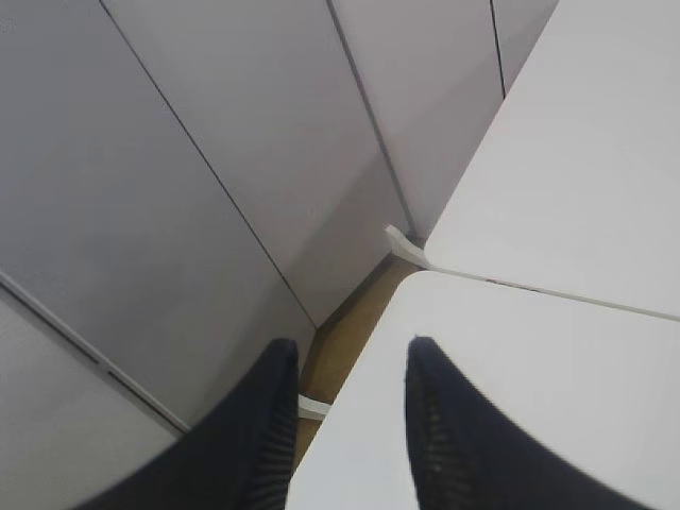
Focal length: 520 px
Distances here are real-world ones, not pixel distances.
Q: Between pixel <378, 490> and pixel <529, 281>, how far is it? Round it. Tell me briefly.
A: My estimate is 0.22 metres.
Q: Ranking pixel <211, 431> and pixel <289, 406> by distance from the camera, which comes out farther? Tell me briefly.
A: That would be pixel <289, 406>.
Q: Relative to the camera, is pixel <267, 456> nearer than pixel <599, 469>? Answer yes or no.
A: yes
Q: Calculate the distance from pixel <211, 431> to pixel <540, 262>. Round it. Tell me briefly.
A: It comes to 0.43 metres.
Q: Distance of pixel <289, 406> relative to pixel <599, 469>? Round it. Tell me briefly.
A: Best guess: 0.35 metres.
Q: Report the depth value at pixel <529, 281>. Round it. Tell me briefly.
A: About 0.46 metres from the camera.
